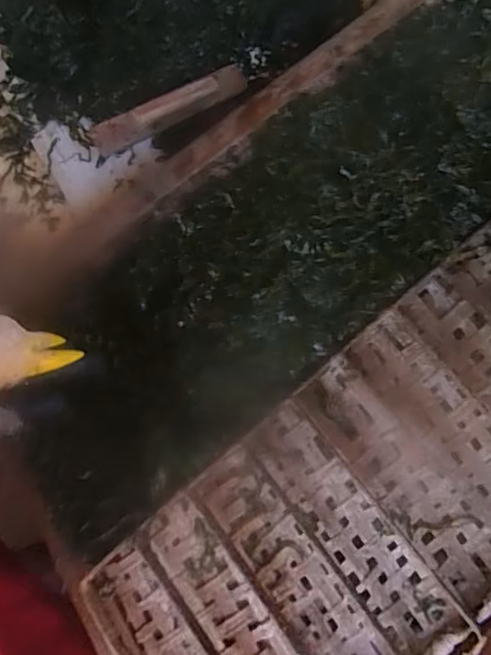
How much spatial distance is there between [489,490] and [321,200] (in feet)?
0.962

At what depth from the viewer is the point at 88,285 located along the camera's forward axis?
547 millimetres

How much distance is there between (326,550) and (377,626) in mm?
67

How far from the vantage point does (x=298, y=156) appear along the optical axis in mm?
505

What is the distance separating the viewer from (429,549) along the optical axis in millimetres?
458

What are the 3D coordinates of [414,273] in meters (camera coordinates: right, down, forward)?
(0.153, -0.050, 0.456)

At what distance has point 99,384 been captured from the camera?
0.522 meters

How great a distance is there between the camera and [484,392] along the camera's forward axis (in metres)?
0.459

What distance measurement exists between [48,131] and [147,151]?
12.3 cm

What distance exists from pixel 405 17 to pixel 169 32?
29.9cm

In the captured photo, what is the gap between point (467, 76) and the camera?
0.464 m

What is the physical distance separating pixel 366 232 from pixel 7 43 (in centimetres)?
53.5

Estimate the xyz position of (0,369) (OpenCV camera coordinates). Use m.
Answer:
(-0.163, 0.024, 0.373)

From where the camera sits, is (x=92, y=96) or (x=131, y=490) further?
(x=92, y=96)

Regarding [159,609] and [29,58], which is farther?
[29,58]

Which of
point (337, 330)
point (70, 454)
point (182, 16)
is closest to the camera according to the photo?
point (337, 330)

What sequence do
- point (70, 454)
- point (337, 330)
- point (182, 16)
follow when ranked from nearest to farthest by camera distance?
point (337, 330)
point (70, 454)
point (182, 16)

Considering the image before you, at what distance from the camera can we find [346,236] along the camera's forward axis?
47.8 centimetres

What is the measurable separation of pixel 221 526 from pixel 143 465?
0.285 ft

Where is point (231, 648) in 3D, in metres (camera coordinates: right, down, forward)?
(-0.009, 0.262, 0.489)

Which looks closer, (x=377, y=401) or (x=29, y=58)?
(x=377, y=401)

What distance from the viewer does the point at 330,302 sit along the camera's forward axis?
47.5cm

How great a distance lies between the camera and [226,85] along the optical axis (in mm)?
625
